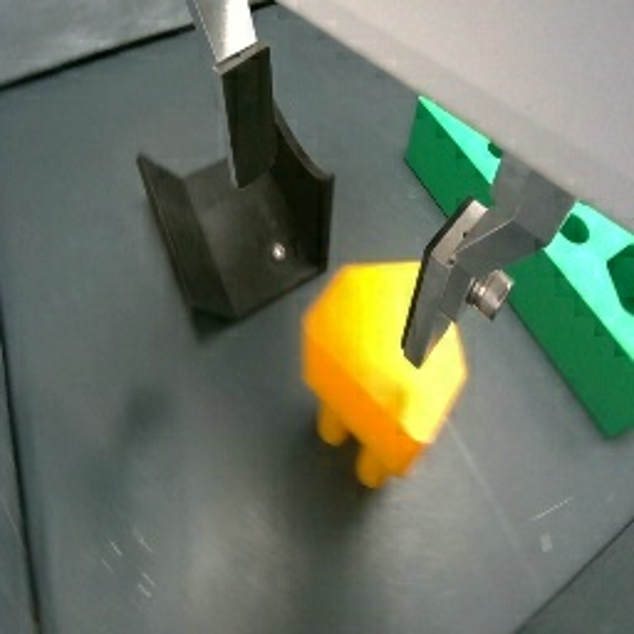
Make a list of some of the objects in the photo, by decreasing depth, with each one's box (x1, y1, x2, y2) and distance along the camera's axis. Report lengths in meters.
- black plastic holder: [139, 111, 334, 319], 0.300 m
- green block with holes: [406, 97, 634, 436], 0.243 m
- yellow plastic block: [302, 263, 468, 488], 0.158 m

